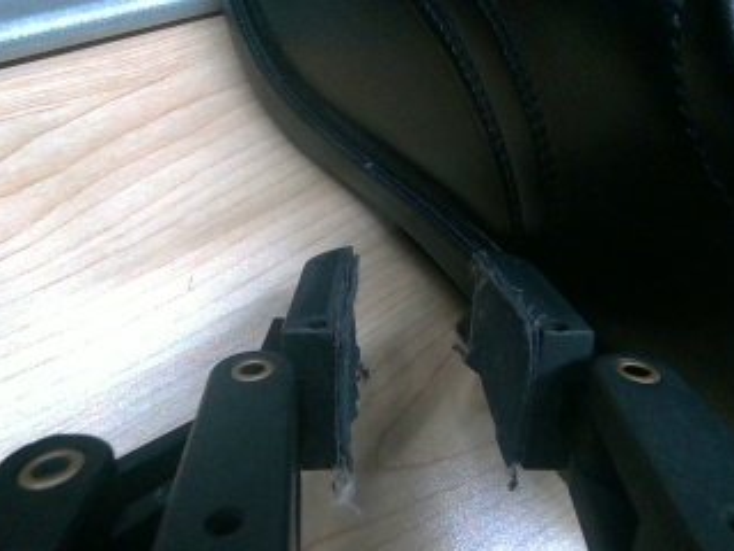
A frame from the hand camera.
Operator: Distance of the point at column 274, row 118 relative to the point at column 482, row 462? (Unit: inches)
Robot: about 4.3 inches
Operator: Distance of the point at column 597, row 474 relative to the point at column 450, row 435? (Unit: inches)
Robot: about 2.0 inches
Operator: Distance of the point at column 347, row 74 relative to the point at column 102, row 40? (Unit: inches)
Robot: about 3.9 inches
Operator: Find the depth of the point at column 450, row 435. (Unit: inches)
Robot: about 4.5 inches
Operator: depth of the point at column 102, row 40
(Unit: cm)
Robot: about 15.7 centimetres
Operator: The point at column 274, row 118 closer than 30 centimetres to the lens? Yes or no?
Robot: yes
